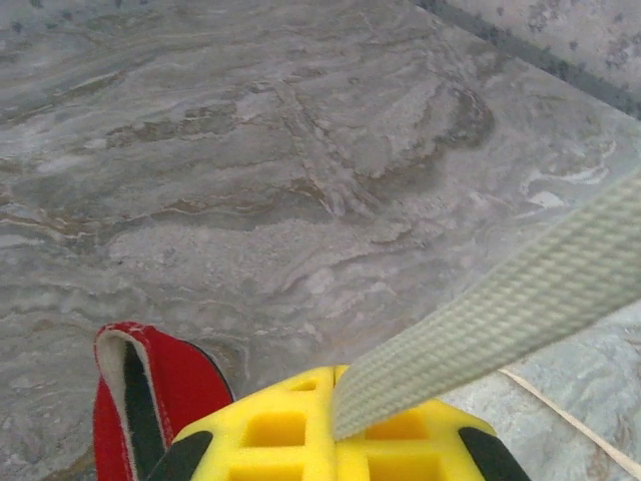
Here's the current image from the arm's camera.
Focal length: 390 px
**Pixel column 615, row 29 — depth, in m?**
0.503 m

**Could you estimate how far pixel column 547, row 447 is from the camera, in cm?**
23.5 cm

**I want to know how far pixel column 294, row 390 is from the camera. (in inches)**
3.1 in

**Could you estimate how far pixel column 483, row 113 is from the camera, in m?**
0.434 m

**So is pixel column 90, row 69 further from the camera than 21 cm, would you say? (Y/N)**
Y

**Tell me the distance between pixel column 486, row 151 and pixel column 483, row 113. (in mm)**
66 mm

